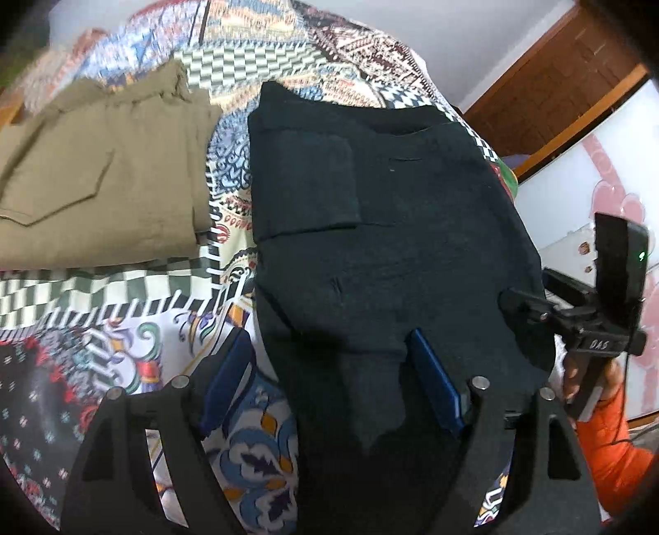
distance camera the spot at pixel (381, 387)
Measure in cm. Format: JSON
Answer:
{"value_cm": 9.2}
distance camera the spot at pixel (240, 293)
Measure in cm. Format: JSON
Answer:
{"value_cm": 12.9}
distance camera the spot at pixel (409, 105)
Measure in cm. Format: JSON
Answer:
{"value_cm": 24.2}
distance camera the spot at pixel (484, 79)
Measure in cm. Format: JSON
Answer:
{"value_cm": 140.4}
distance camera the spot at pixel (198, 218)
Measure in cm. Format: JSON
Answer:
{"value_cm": 12.0}
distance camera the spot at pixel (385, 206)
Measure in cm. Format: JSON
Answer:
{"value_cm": 12.2}
